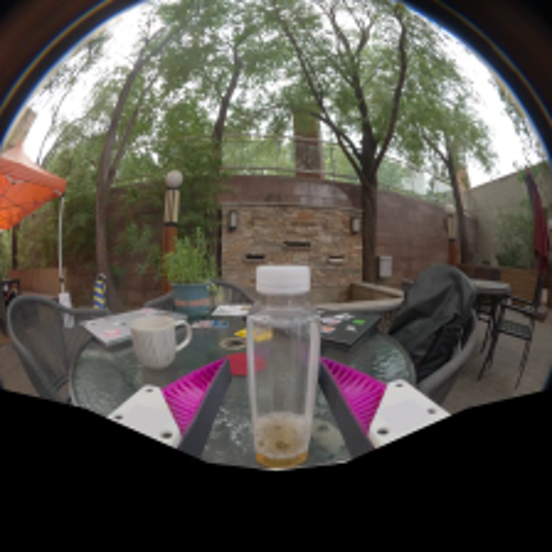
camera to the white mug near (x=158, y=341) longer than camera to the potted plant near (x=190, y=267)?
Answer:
no
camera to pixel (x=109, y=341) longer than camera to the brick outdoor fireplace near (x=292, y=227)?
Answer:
no
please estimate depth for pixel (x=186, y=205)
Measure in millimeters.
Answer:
about 2596 mm
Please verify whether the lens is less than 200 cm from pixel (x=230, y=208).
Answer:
no
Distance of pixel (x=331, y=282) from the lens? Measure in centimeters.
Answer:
about 350.7 cm
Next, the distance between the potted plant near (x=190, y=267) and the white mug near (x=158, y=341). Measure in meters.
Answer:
about 0.416 m
